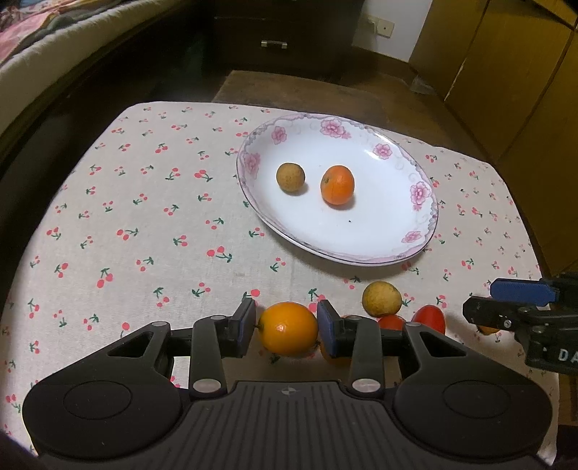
Quick one: the brown round fruit at (290, 176) narrower than 4 cm? Answer yes or no.
Answer:
yes
The white oval plate at (415, 235) doesn't move. Which way, right or left, does the brown round fruit at (290, 176) need to travel in the image to reach it?
Answer:
right
Relative to the brown round fruit at (290, 176), is the yellowish round fruit at (382, 298) on the left or the right in the image?
Answer:
right
On the screen, to get to the tangerine at (337, 185), which vertical direction does the yellowish round fruit at (382, 298) need to take?
Answer:
up
To drag the yellowish round fruit at (382, 298) across to the brown round fruit at (290, 176), does it go up or down in the image?
Answer:
up
